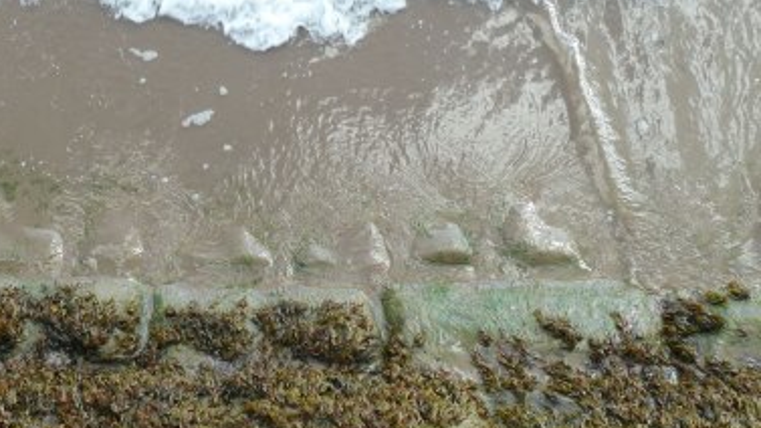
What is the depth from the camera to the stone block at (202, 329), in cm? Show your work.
Edges: (148, 329), (256, 329)
True size across the view ≈ 33.3 cm
Apparent size = 256 − 148 = 108 px
Focal length ≈ 1070 px
Depth = focal length × true size / apparent size = 1070 × 33.3 / 108 = 329.9 cm
